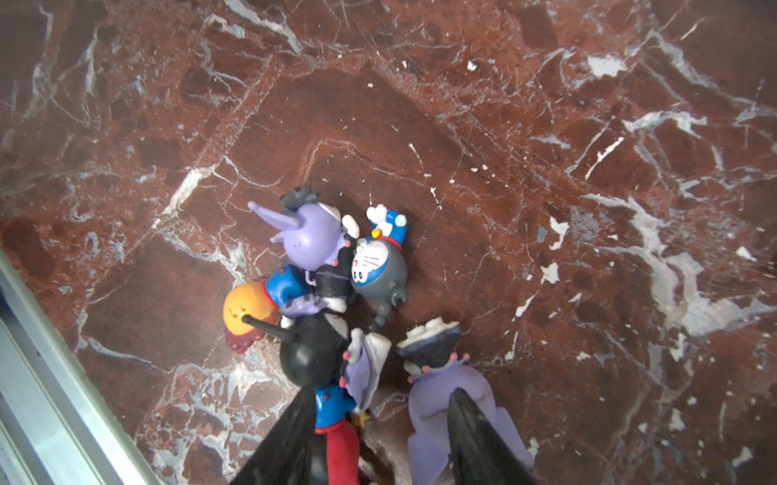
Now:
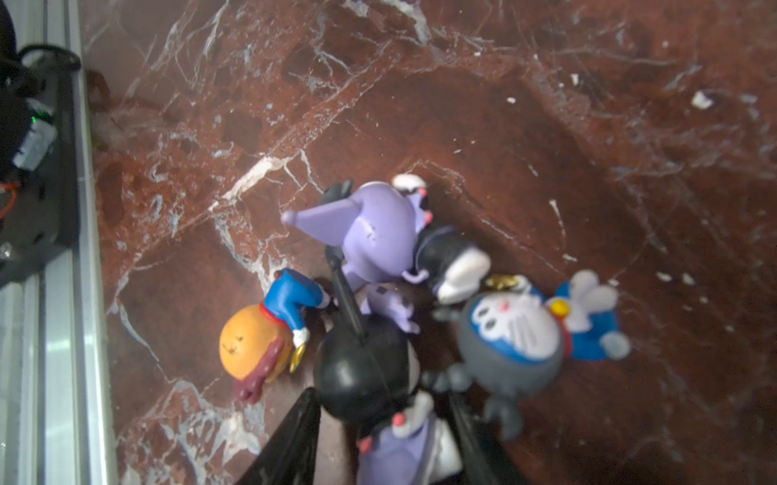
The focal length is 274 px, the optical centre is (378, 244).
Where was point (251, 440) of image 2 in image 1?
[258, 374]
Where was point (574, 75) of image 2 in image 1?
[403, 62]
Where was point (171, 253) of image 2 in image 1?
[127, 276]
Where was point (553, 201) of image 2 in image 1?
[410, 144]
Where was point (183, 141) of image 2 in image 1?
[98, 178]
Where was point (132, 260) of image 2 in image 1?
[84, 297]
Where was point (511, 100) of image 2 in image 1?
[370, 85]
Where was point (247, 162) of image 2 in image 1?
[177, 178]
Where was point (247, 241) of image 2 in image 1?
[200, 240]
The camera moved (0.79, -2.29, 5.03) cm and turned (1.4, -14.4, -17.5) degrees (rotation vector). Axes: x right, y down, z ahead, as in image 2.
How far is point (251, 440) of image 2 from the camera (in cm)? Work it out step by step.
In image 1: (258, 374)
Lens distortion: small, but non-square pixels can throw off triangulation
Estimated depth ~ 11.5 cm
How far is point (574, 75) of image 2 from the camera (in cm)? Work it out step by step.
In image 1: (403, 62)
Lens distortion: small, but non-square pixels can throw off triangulation
Estimated depth ~ 11.7 cm
